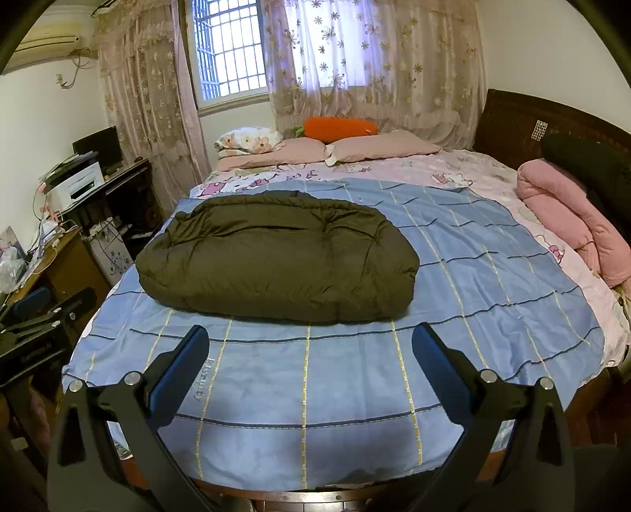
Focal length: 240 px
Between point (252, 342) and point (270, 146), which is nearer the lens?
point (252, 342)
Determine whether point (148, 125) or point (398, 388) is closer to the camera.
point (398, 388)
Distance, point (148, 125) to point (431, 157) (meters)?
2.01 metres
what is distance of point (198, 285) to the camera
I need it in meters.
0.42 metres
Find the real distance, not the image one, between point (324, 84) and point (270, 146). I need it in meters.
0.62 metres
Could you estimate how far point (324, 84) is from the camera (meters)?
1.33 metres
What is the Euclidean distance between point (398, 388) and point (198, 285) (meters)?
0.39 metres
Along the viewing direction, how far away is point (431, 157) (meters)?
1.25 metres
